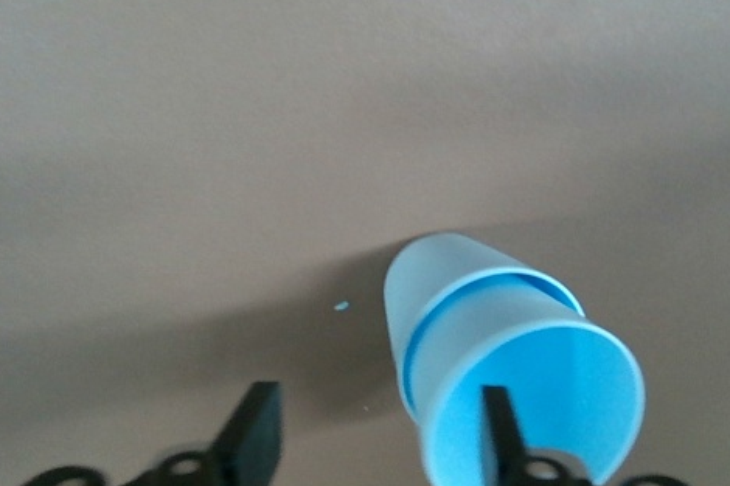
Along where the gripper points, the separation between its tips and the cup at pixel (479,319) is 3.7 cm.
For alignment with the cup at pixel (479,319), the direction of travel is right.
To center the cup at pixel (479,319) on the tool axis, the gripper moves 3.1 cm right and 2.3 cm up.
